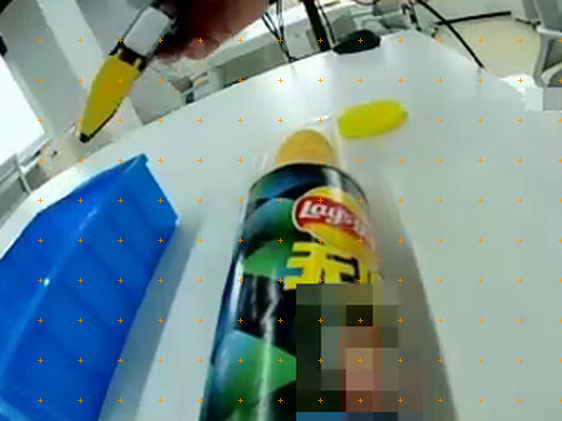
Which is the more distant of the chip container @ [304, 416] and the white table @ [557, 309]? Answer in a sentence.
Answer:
As for the chip container @ [304, 416] and the white table @ [557, 309], the farther away is the white table.
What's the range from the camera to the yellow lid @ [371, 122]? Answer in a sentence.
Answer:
Judging by eye, the yellow lid @ [371, 122] is 13.9 inches from the camera.
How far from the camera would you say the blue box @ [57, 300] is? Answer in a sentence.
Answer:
The camera sees the blue box @ [57, 300] at a depth of 7.4 inches.
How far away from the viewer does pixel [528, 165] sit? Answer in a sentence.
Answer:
Judging by eye, pixel [528, 165] is 8.6 inches from the camera.
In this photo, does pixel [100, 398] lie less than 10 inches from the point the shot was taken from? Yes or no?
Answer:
Yes.
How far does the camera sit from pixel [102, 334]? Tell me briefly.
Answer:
Pixel [102, 334] has a depth from the camera of 8.5 inches.
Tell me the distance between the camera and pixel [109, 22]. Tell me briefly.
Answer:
The photo places pixel [109, 22] at a depth of 166.8 inches.
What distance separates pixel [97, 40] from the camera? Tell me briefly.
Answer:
Looking through the camera, pixel [97, 40] is about 168.3 inches away.
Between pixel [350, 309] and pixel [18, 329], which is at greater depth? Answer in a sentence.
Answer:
Of pixel [350, 309] and pixel [18, 329], the more remote from the camera is pixel [18, 329].
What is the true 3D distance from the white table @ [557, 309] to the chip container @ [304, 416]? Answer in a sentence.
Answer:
The straight-line distance between the white table @ [557, 309] and the chip container @ [304, 416] is 5.1 inches.
